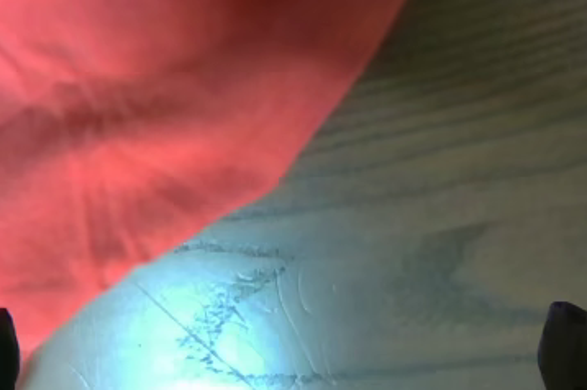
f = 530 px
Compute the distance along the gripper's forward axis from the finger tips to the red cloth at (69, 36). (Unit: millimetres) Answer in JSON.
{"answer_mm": 120}
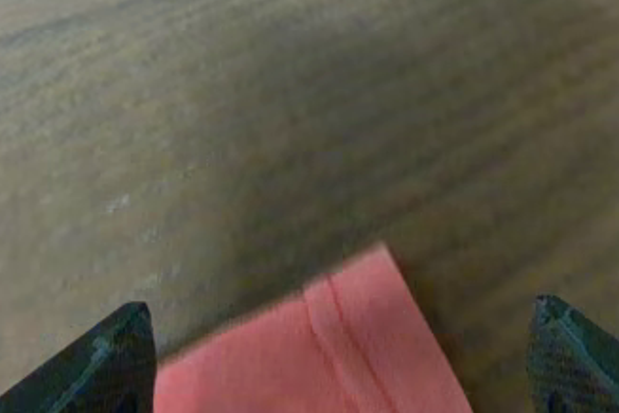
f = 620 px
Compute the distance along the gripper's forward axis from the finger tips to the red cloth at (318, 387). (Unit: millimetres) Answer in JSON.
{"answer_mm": 13}
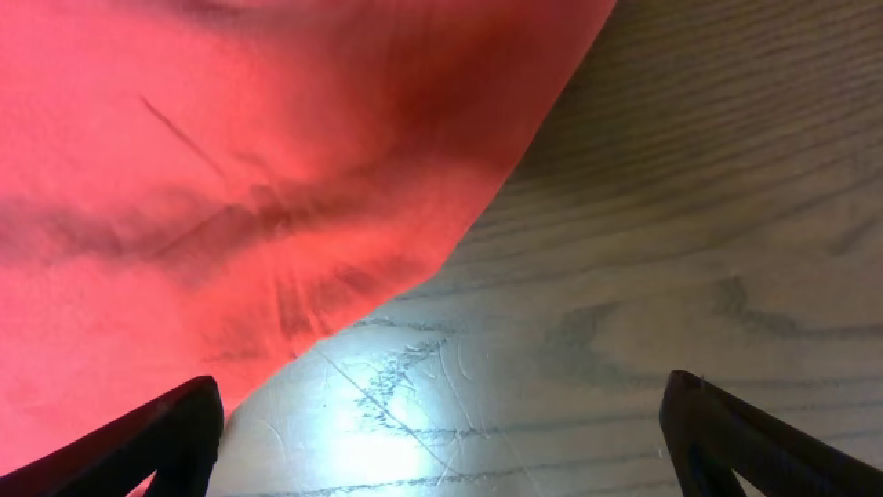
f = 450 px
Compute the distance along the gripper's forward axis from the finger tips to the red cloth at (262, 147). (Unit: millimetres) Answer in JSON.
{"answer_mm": 119}
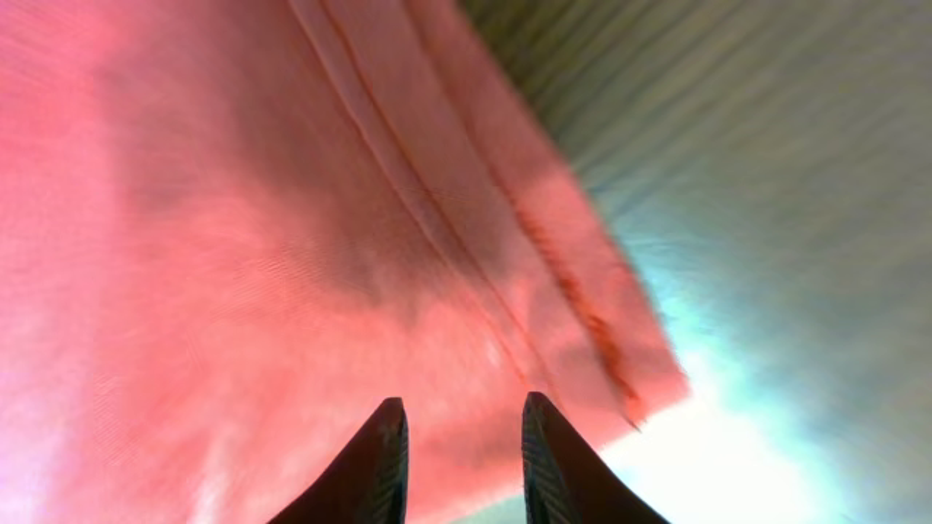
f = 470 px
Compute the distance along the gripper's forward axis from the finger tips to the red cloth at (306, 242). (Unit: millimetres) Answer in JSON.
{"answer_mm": 25}
